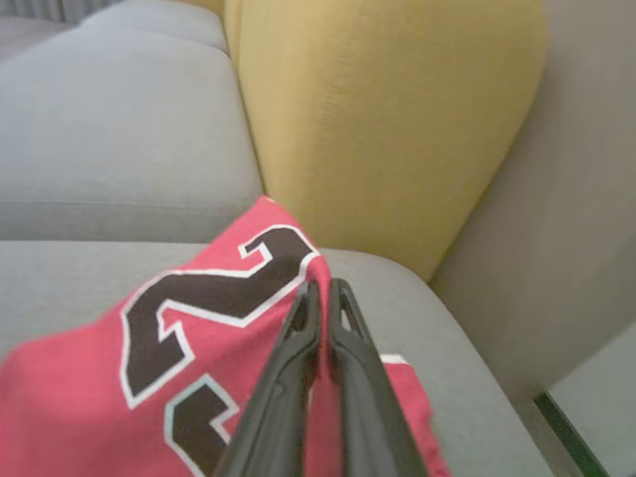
The camera is separated from the yellow backrest at column 385, row 119 by 15 inches.
The z-distance from the camera to pixel column 448, row 324 is 14 inches.
Pixel column 7, row 30 sits 88 inches from the camera.
Pixel column 448, row 324 and the yellow backrest at column 385, row 119 sit about 10 inches from each other.
From the viewpoint of this photo, pixel column 63, row 207 is 16 inches away.
The image puts pixel column 467, row 263 at a depth of 21 inches.
